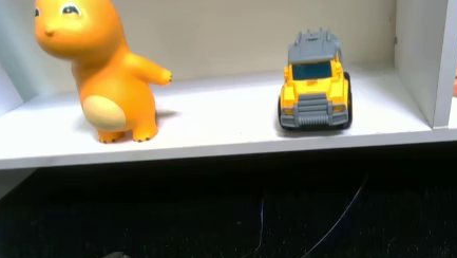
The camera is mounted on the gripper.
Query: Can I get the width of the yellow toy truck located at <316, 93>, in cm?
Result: 5.4 cm
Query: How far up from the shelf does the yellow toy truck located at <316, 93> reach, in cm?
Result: 7.0 cm
